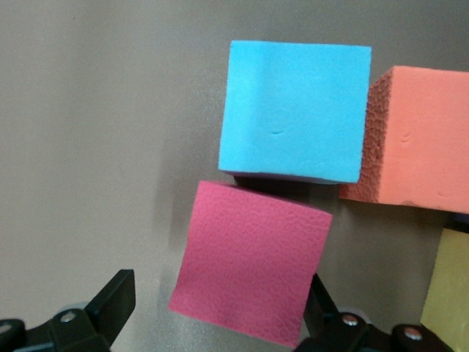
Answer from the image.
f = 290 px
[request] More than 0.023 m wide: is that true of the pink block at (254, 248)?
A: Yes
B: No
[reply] A: Yes
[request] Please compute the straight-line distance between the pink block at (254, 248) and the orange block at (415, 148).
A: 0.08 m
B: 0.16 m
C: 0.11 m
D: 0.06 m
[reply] A: 0.08 m
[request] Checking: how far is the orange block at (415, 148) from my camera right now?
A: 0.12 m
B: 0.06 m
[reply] A: 0.12 m
